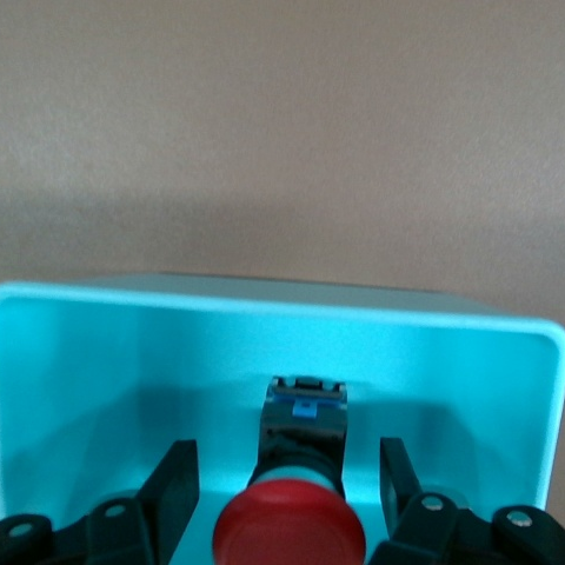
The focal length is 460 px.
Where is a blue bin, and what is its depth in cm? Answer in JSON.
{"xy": [108, 370], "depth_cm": 17.0}
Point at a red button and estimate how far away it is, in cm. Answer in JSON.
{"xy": [286, 520], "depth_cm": 10.8}
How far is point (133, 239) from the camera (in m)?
0.179
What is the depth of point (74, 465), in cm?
15.1
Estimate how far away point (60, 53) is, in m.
0.168
